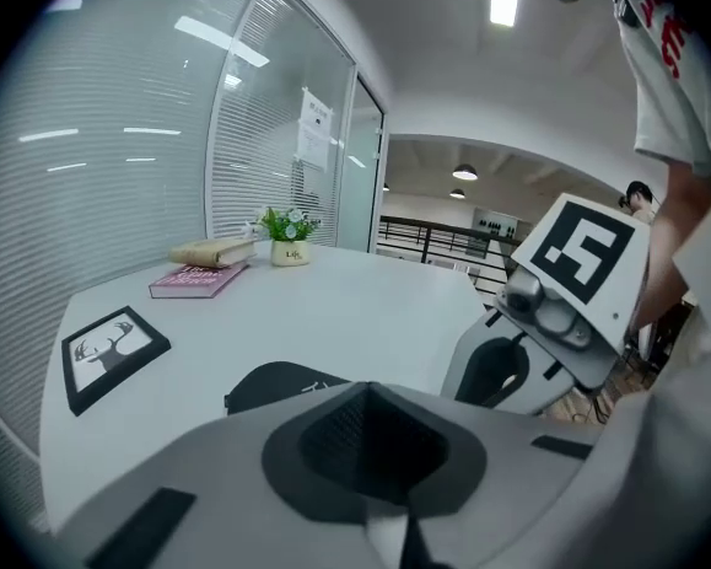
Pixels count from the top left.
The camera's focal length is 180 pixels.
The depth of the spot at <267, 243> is 0.88 m.
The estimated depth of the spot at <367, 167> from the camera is 1.91 m.
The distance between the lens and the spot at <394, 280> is 0.51 m.
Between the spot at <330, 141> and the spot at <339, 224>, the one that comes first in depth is the spot at <330, 141>.
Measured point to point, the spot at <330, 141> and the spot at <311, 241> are 0.79 m apart.
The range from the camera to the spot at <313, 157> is 1.11 m.
